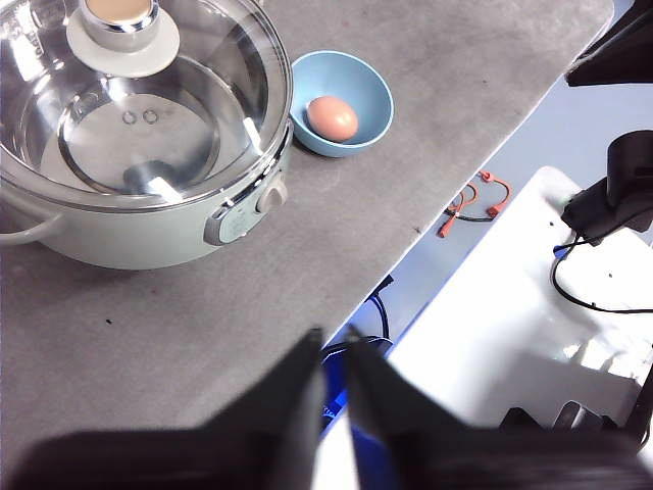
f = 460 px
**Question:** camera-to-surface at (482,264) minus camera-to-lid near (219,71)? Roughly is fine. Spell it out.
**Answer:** Eight centimetres.

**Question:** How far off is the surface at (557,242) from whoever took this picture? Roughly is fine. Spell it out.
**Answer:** Fifty-five centimetres.

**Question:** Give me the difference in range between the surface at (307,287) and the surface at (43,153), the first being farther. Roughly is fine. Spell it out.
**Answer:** Eight centimetres.

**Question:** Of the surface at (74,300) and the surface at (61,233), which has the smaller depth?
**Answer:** The surface at (61,233).

